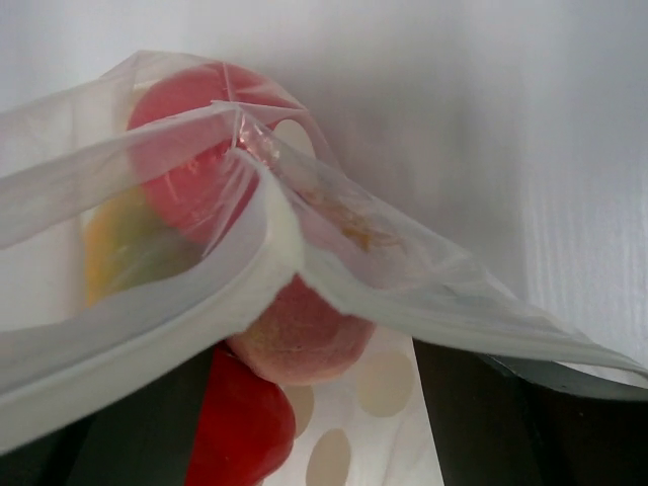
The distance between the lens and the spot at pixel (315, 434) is 21.1 centimetres.
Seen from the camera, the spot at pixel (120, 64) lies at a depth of 26.1 centimetres.
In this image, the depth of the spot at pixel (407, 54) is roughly 17.7 centimetres.
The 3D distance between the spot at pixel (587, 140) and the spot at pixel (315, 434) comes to 18.7 centimetres.
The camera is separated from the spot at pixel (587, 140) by 15.0 centimetres.
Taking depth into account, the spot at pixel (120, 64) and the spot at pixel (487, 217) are 25.0 centimetres apart.
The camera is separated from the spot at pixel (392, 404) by 19.9 centimetres.
